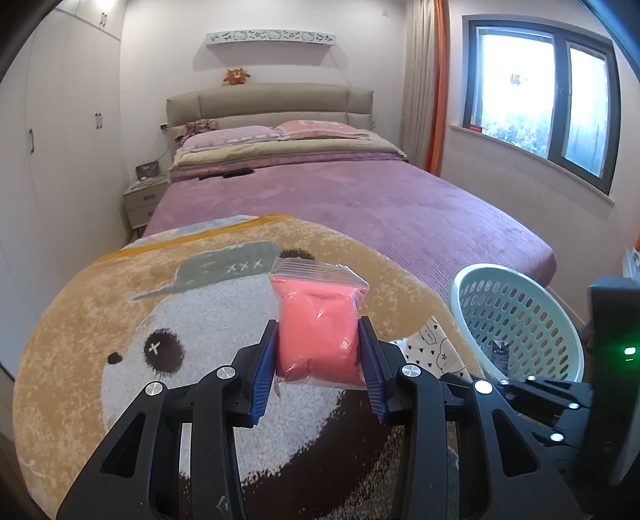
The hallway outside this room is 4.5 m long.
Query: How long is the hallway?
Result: The hallway is 4.5 m long.
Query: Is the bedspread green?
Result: No, it's purple.
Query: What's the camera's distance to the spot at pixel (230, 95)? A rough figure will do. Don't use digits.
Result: Sixty-two inches.
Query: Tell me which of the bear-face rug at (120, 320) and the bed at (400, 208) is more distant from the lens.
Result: The bed.
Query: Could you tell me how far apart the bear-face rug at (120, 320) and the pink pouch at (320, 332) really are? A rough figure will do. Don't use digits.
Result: Ten inches.
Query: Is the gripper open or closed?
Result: The gripper is partly open, with its jaws apart around a packet.
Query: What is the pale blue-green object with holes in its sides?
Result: It is a plastic basket.
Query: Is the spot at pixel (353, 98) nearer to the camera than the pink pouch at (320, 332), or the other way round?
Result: The pink pouch at (320, 332).
